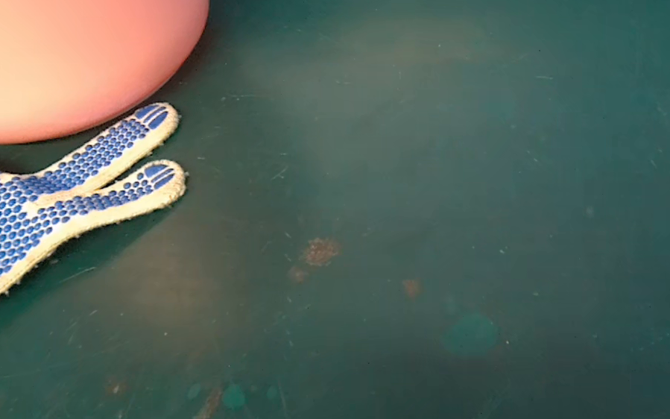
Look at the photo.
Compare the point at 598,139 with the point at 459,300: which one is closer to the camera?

The point at 459,300

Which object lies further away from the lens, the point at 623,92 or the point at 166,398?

The point at 623,92

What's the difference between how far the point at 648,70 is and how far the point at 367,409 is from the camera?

0.074 meters

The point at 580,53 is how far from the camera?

0.258 meters

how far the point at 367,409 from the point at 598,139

0.156 meters

